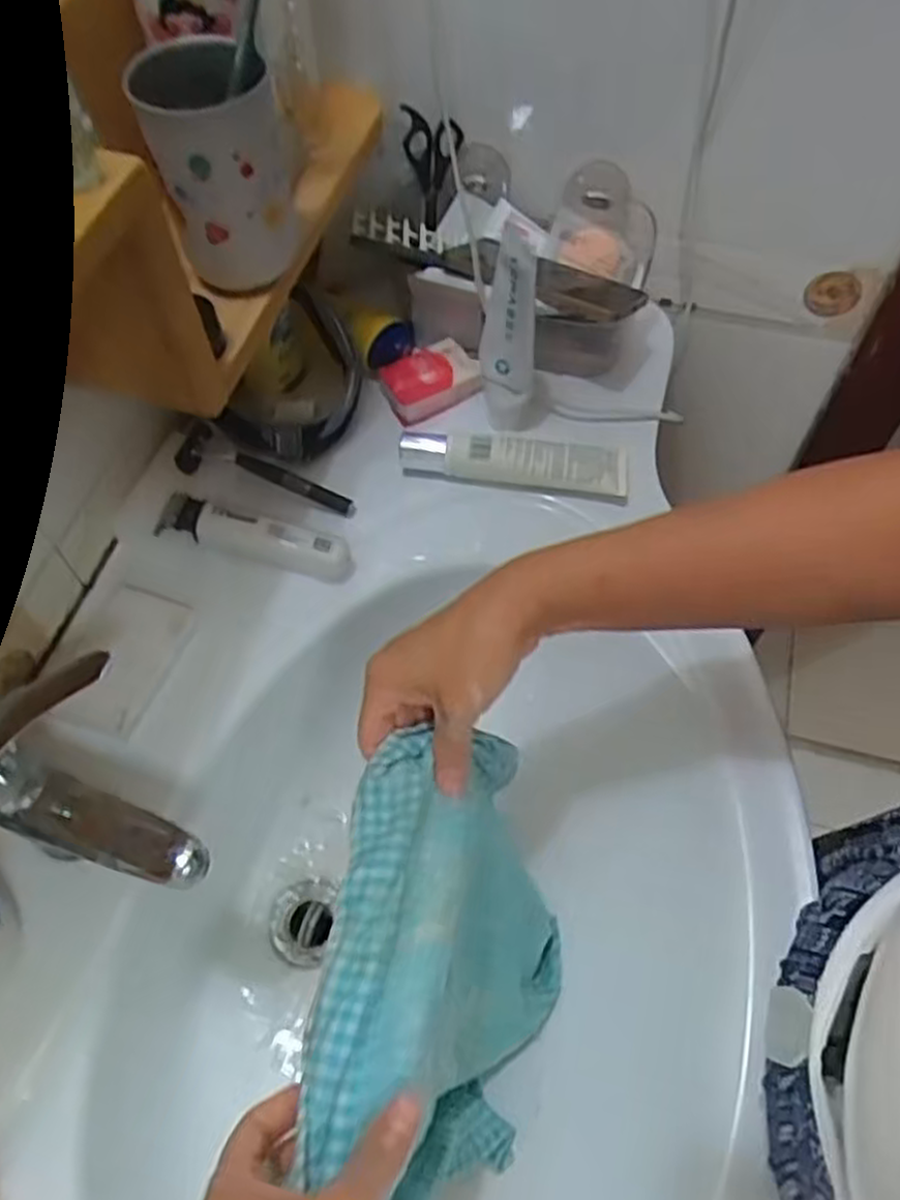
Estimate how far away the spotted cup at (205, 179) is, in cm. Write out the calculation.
Edges: (174, 39), (270, 286)
Physical size across the line of sight: about 15.3 cm
Size in the image = sqrt((270 - 174)^2 + (286 - 39)^2) = 265 px
Focal length: about 820 px
Distance from the camera = focal length * physical size / size in the image = 820 * 15.3 / 265 = 47.3 cm
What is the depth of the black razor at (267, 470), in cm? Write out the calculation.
Edges: (174, 457), (355, 506)
Physical size across the line of sight: about 14.8 cm
Size in the image = sqrt((355 - 174)^2 + (506 - 457)^2) = 188 px
Distance from the camera = focal length * physical size / size in the image = 820 * 14.8 / 188 = 64.6 cm
